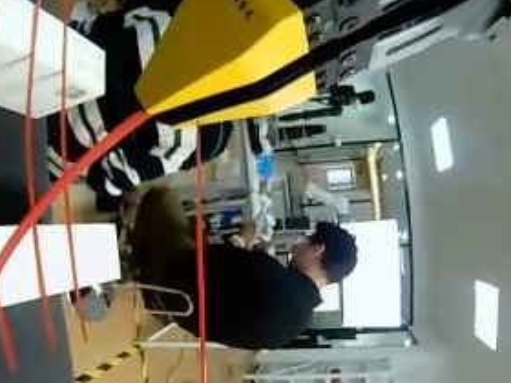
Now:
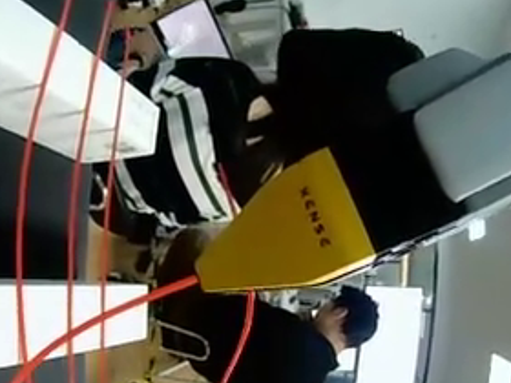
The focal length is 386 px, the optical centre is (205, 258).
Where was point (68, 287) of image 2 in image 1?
[34, 236]
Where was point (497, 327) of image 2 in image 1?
[477, 254]
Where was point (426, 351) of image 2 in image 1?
[409, 286]
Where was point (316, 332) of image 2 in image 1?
[296, 272]
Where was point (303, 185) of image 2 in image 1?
out of view
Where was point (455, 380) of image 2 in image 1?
[441, 310]
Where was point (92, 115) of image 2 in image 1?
[37, 60]
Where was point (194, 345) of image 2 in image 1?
[176, 302]
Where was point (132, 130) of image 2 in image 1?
[79, 72]
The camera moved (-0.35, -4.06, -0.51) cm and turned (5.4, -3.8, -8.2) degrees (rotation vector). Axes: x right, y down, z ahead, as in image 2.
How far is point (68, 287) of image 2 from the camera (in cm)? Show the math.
In image 1: (34, 236)
Lens distortion: too large to triangulate
Estimated depth ≈ 31.3 cm
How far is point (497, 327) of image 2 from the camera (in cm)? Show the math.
In image 1: (477, 254)
Lens distortion: too large to triangulate
Estimated depth ≈ 291.6 cm
